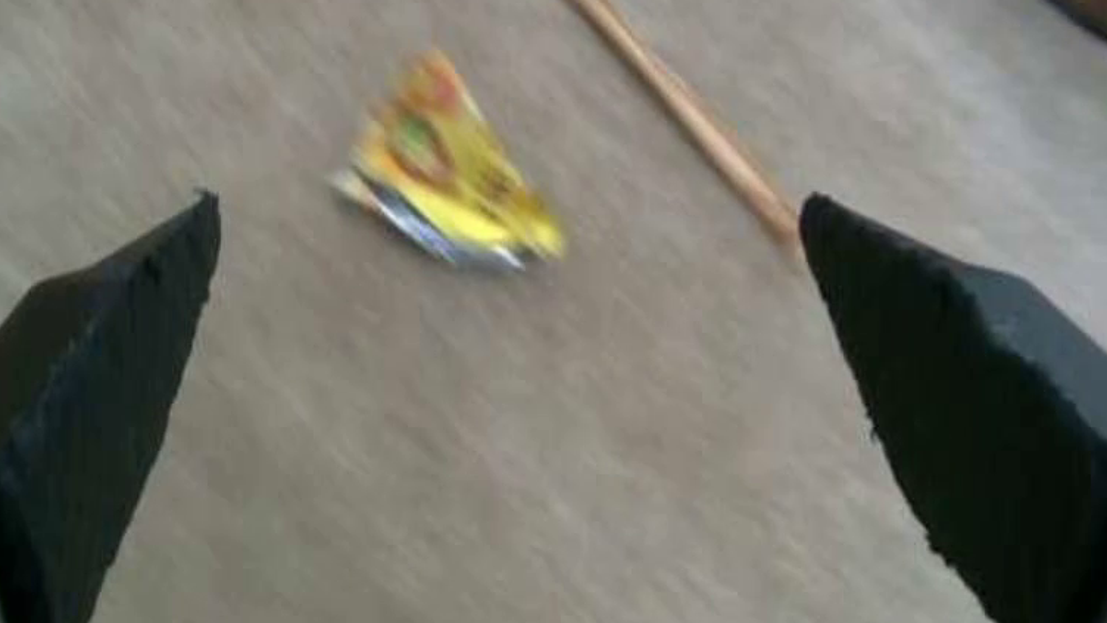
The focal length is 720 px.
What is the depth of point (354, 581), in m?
0.273
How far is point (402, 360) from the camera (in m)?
0.329
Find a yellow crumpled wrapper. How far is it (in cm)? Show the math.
Position in the image: (452, 168)
Edges: (390, 226), (503, 148)
Apparent size = sqrt((503 - 390)^2 + (226 - 148)^2) = 137 px
True size: about 6.6 cm
Depth = focal length * true size / apparent size = 720 * 6.6 / 137 = 34.7 cm
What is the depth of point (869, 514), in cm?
36.5
